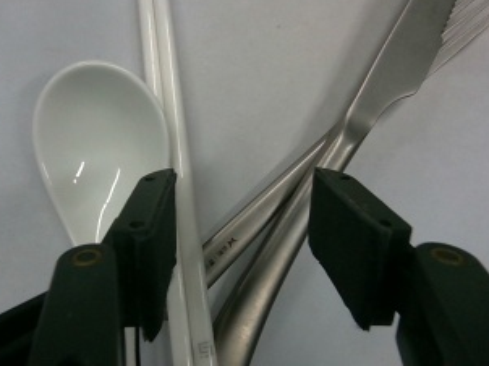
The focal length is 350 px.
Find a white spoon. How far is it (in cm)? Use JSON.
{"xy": [102, 144], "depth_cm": 12.0}
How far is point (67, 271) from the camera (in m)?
0.061
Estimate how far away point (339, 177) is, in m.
0.092
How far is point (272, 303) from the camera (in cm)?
13.0
